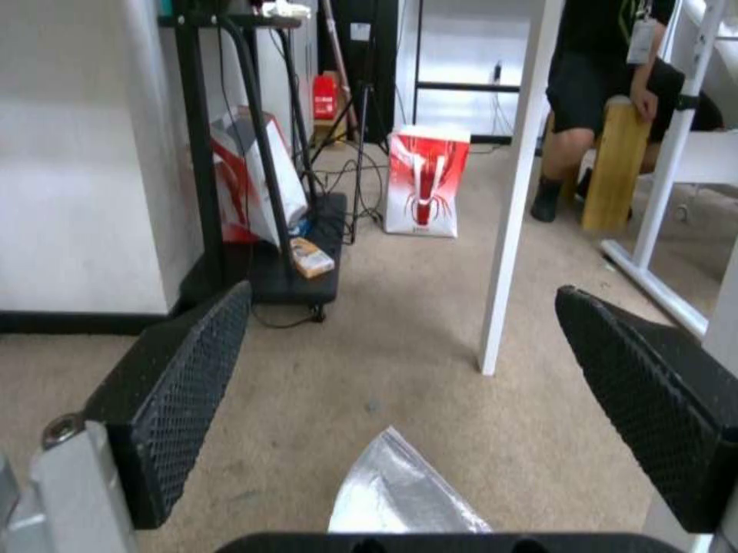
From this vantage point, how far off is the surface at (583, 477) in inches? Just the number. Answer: 26.5
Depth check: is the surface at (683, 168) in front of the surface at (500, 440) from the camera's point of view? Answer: no
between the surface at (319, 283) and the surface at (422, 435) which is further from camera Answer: surface at (319, 283)
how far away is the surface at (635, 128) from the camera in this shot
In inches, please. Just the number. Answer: 59.5
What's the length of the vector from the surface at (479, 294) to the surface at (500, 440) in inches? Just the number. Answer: 19.3
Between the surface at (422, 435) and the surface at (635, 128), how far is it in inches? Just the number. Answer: 56.2
